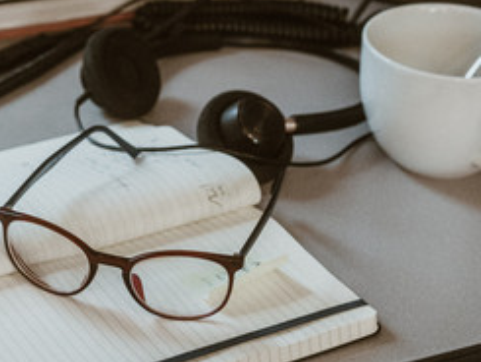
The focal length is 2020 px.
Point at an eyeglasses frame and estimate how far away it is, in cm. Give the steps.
Location: (120, 258)
Opposite edges: (0, 205), (248, 250)
Size in the image = √((248 - 0)² + (250 - 205)²) = 252 px
Physical size ≈ 12.9 cm
Distance = focal length × physical size / size in the image = 2020 × 12.9 / 252 = 103.4 cm
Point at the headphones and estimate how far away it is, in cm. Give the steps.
Location: (218, 120)
Opposite edges: (83, 63), (354, 124)
Size in the image = √((354 - 83)² + (124 - 63)²) = 278 px
Physical size ≈ 16.5 cm
Distance = focal length × physical size / size in the image = 2020 × 16.5 / 278 = 119.9 cm
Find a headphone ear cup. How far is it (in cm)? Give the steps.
Location: (120, 73)
Opposite edges: (103, 30), (140, 117)
Size in the image = √((140 - 103)² + (117 - 30)²) = 95 px
Physical size ≈ 5.7 cm
Distance = focal length × physical size / size in the image = 2020 × 5.7 / 95 = 121.2 cm
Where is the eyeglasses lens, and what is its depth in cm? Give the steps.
Location: (179, 284)
Opposite edges: (130, 278), (228, 290)
Size in the image = √((228 - 130)² + (290 - 278)²) = 99 px
Physical size ≈ 5.1 cm
Distance = focal length × physical size / size in the image = 2020 × 5.1 / 99 = 104.1 cm
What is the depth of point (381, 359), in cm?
102.0
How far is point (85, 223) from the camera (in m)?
1.062
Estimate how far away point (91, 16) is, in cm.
134.2
